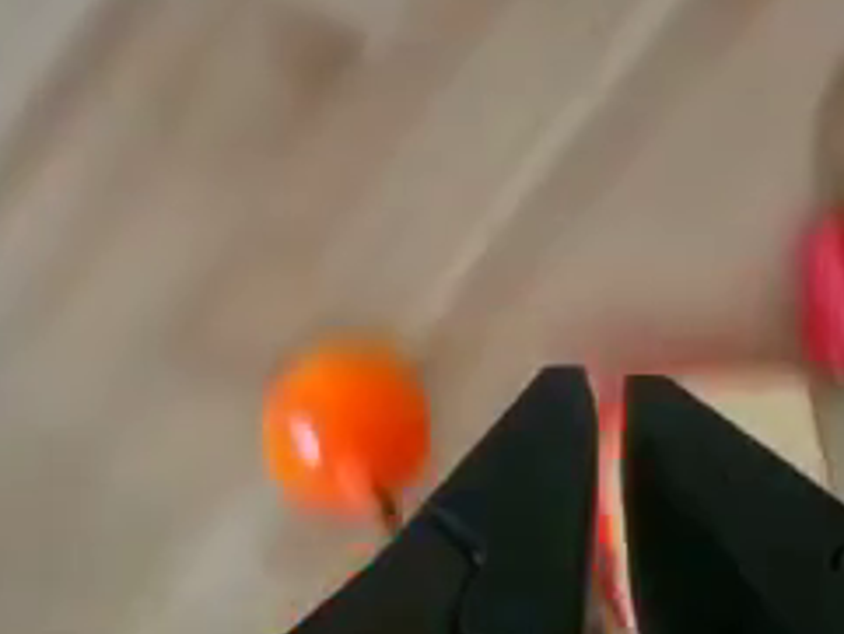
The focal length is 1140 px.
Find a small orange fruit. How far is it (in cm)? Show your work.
Pixel: (341, 415)
Edge pixels: (346, 341), (346, 513)
Size in pixels = 513 - 341 = 172 px
Actual size ≈ 3.3 cm
Distance from the camera = focal length · actual size / size in pixels = 1140 · 3.3 / 172 = 21.9 cm
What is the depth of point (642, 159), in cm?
23.7
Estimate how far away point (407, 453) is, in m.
0.216
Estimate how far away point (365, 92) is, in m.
0.217
